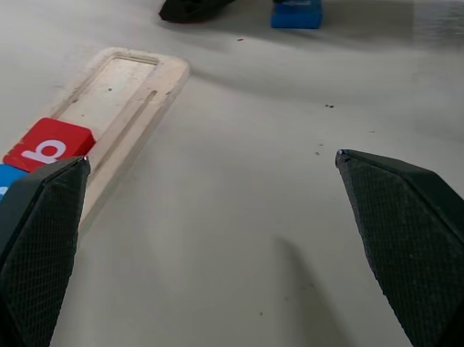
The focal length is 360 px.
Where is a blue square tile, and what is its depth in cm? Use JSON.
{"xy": [298, 9], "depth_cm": 21.8}
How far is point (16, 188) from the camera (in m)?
0.075
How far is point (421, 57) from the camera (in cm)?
19.1
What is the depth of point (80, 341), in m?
0.111
